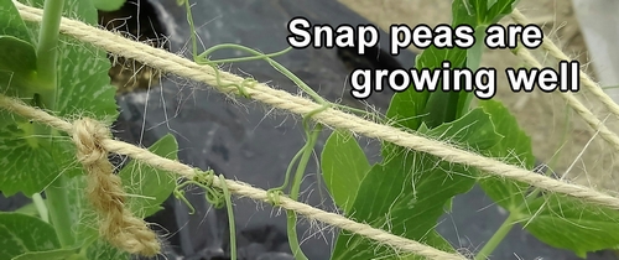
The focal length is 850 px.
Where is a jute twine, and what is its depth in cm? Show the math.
Pixel: (110, 192)
Edges: (77, 120), (140, 254)
Span in the image = √((140 - 77)² + (254 - 120)²) = 148 px
Physical span ≈ 3.7 cm
Depth = focal length · physical span / span in the image = 850 · 3.7 / 148 = 21.2 cm
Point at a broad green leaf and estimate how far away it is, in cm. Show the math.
Pixel: (506, 155)
Edges: (500, 103), (510, 211)
Span in the image = √((510 - 500)² + (211 - 103)²) = 108 px
Physical span ≈ 3.2 cm
Depth = focal length · physical span / span in the image = 850 · 3.2 / 108 = 25.2 cm
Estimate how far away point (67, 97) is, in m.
0.23
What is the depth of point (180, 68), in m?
0.20
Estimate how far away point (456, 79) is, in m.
0.22
